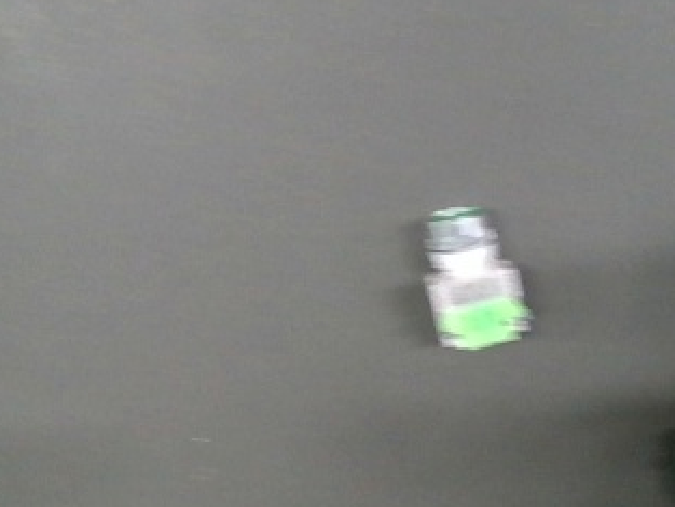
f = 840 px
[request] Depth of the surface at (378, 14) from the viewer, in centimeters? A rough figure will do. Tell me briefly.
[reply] Estimated at 40 centimetres.
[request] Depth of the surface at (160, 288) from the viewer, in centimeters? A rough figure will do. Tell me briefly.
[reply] Estimated at 42 centimetres.
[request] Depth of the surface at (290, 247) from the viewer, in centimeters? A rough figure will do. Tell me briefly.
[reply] Estimated at 42 centimetres.
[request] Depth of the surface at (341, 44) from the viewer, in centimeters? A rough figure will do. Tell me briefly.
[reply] Estimated at 40 centimetres.
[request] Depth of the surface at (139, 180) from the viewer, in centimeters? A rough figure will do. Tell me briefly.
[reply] Estimated at 41 centimetres.
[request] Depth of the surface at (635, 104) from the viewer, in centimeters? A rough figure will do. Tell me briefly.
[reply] Estimated at 40 centimetres.
